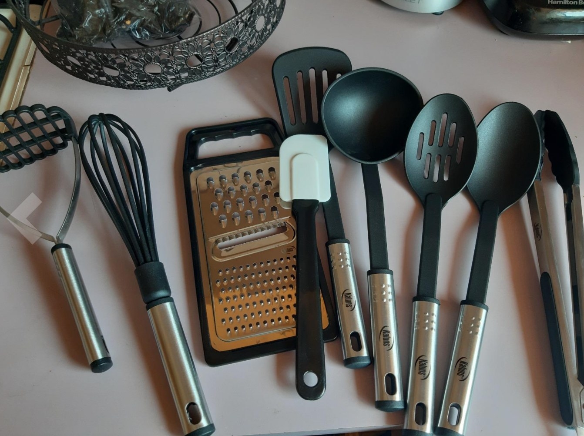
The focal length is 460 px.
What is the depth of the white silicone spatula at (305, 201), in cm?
47.6
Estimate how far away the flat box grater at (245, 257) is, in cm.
48.3
